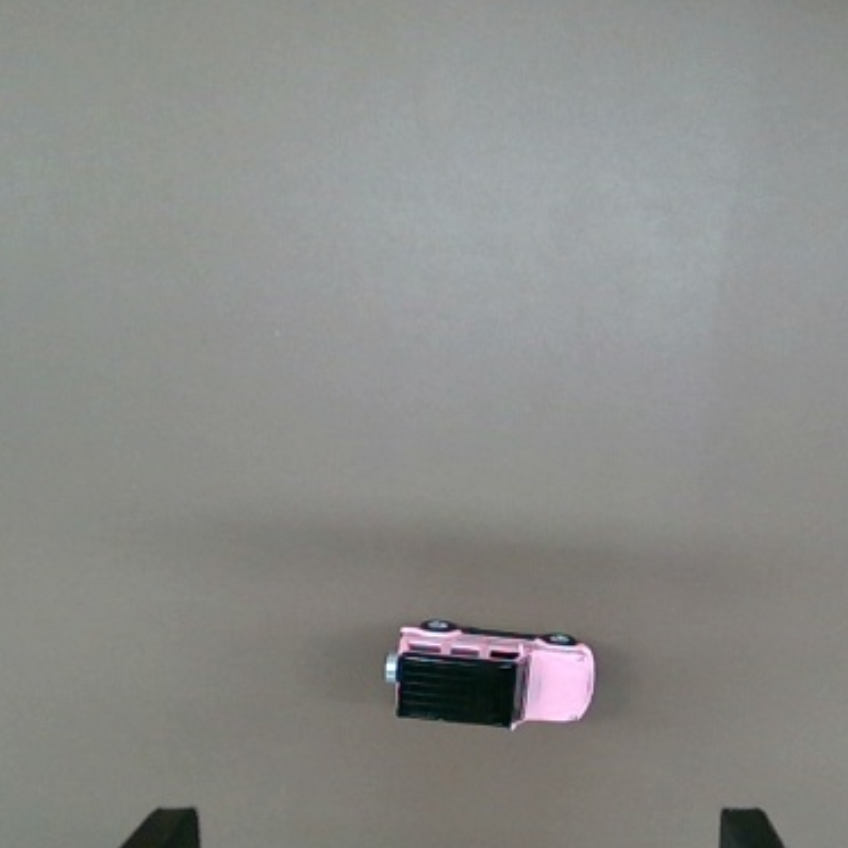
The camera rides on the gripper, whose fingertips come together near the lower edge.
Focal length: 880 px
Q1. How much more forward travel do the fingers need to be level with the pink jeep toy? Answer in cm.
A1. approximately 36.7 cm

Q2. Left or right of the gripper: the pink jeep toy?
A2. left

